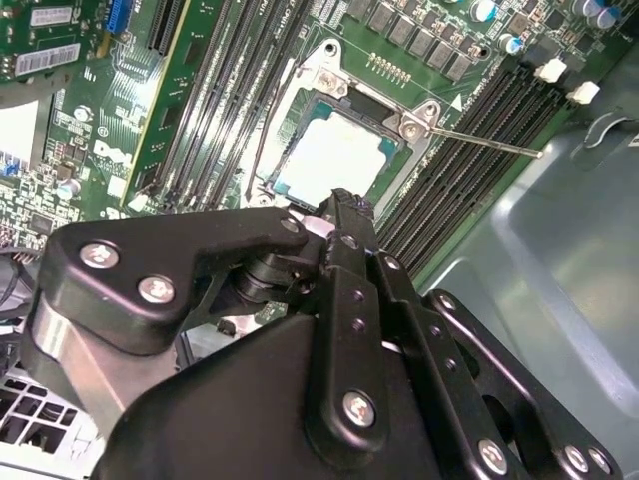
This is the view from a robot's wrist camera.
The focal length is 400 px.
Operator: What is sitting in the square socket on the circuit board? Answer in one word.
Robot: Processor
Operator: From the camera, how far is the locking lever at 489,143? No need to be exact. Say it as you would aloud.
Robot: Twenty centimetres.
Operator: The spot at pixel 457,83 — depth? No need to be exact. Say it as you would aloud.
Robot: Nineteen centimetres.
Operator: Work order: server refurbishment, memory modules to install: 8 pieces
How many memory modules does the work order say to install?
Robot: 8 pieces
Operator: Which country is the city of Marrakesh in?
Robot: Morocco
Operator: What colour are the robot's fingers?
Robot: Black
Operator: Hey, which is nearer the camera, the spot at pixel 78,60 or the spot at pixel 45,145?
Robot: The spot at pixel 78,60.
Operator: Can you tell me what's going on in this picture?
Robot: A black robotic gripper is positioned over a green computer motherboard with a processor in its socket and rows of memory slots beside it.
